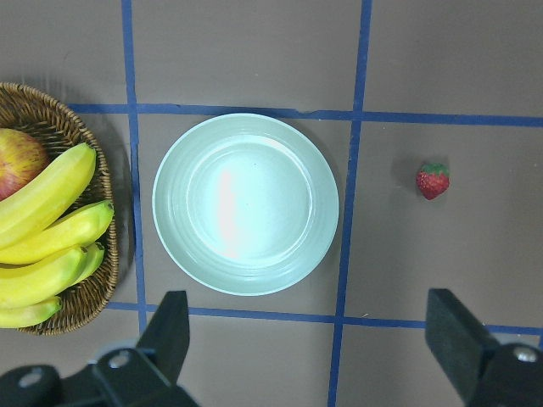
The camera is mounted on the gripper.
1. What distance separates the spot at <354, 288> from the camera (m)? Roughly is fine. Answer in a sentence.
In this image, the depth of the spot at <354, 288> is roughly 0.46 m.
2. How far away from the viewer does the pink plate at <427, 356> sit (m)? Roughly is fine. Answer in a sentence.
No pink plate in view, so I can't say.
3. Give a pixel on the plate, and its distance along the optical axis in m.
<165, 213>, 0.43 m
